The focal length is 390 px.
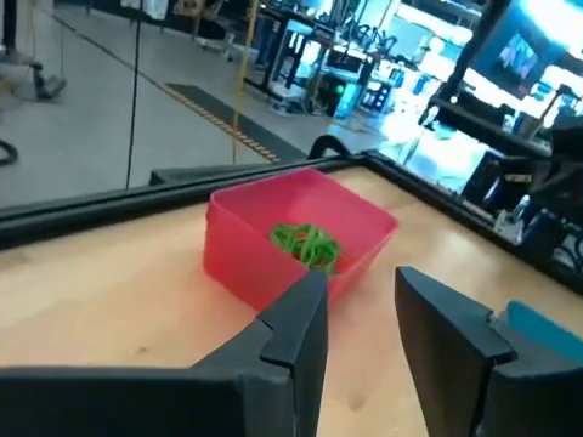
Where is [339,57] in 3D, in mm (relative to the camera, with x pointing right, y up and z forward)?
(570, 1893, 4613)

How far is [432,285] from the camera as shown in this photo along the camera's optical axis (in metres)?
0.088

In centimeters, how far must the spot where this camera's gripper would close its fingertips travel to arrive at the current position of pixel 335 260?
28.6

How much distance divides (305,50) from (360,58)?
2.174 feet

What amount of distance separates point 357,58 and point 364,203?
15.058ft

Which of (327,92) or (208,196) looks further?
(327,92)

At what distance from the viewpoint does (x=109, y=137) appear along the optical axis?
2.443 m

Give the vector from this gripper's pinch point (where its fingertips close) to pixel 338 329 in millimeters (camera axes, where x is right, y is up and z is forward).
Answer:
(22, -76, 231)

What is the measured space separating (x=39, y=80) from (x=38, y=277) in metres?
3.039

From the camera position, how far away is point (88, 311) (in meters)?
0.268

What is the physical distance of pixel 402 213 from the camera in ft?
2.124

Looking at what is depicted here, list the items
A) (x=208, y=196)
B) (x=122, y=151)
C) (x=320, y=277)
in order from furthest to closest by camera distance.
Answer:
1. (x=122, y=151)
2. (x=208, y=196)
3. (x=320, y=277)

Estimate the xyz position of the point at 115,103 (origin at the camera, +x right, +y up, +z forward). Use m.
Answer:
(-1.256, 0.826, 2.941)

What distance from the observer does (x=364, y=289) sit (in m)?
0.408

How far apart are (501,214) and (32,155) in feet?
6.851

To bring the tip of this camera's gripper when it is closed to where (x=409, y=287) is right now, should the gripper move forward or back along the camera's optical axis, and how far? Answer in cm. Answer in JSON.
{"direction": "back", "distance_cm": 2.0}

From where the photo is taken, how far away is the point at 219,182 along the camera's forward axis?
1.517 ft

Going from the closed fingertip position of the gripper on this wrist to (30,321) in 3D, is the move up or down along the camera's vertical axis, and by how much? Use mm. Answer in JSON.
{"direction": "down", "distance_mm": 42}

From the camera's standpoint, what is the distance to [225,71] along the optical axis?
203.44 inches

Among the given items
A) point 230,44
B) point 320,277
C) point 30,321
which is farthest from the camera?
point 230,44

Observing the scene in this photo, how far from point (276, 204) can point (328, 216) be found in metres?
0.067

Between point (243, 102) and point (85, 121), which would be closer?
point (85, 121)

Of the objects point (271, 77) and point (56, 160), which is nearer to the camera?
point (56, 160)

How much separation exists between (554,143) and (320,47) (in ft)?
14.865

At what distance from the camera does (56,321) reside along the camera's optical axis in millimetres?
254

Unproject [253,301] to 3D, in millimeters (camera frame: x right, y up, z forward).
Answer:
(-31, -68, 324)

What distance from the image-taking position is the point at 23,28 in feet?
10.493
